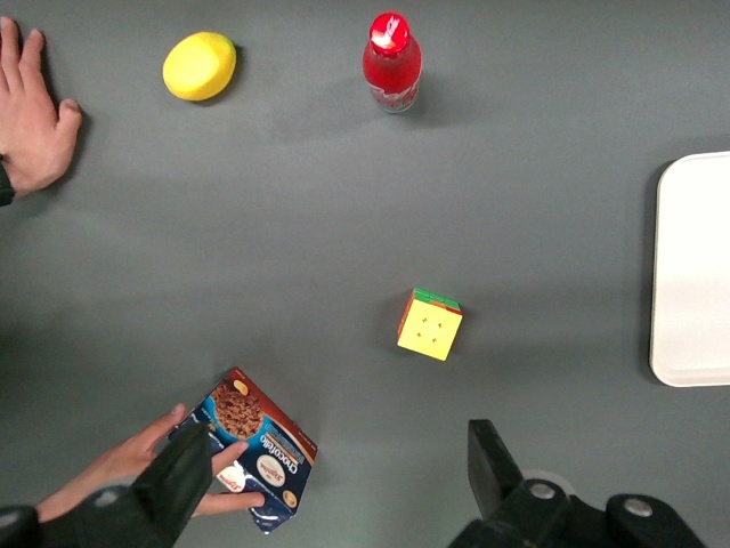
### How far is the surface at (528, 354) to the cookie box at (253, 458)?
about 36 centimetres

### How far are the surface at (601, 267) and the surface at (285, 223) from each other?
about 39 centimetres

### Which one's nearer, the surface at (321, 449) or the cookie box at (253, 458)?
the cookie box at (253, 458)

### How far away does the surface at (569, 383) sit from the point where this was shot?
about 57 centimetres

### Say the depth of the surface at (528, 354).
about 57 centimetres

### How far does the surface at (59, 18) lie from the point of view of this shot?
about 51 centimetres

